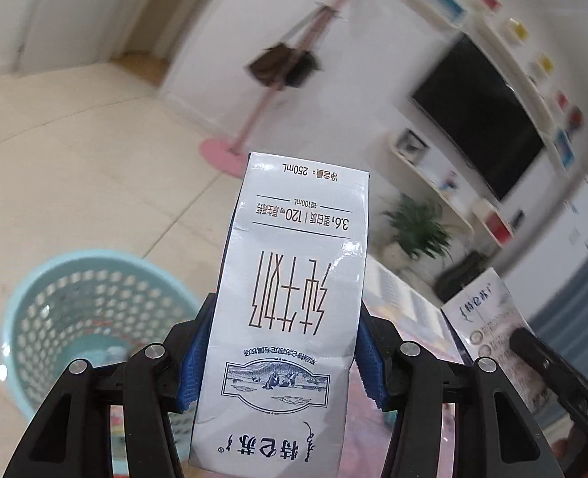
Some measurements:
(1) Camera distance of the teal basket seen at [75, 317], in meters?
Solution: 0.312
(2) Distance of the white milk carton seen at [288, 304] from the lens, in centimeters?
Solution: 9.5
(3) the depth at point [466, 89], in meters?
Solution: 1.245
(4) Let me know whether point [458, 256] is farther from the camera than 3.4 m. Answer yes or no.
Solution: no
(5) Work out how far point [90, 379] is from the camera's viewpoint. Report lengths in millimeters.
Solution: 54
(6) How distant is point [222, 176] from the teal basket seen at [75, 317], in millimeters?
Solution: 1079
